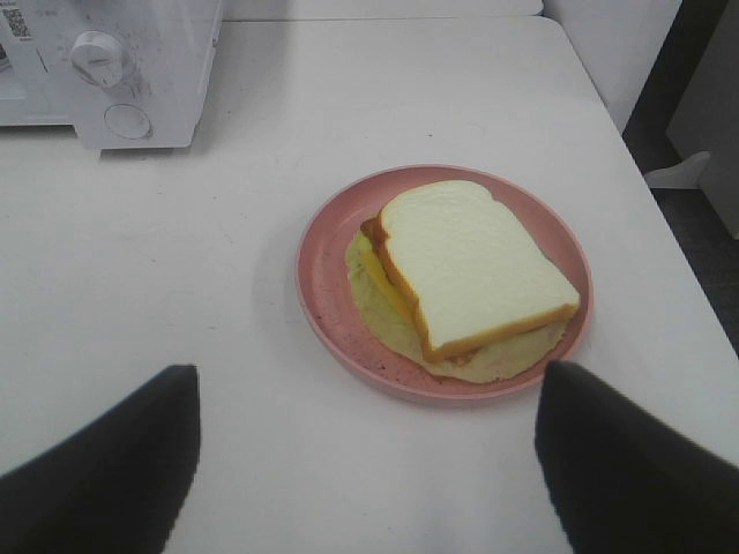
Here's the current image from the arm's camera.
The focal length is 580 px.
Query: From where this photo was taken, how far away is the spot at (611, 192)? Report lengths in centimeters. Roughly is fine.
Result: 50
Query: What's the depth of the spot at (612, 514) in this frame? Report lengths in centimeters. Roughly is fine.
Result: 9
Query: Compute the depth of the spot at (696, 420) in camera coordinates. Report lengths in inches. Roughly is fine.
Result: 15
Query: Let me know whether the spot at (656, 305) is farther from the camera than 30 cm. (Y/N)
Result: Y
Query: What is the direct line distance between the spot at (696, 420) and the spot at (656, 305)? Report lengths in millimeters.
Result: 89
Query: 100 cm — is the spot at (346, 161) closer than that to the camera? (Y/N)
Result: Y
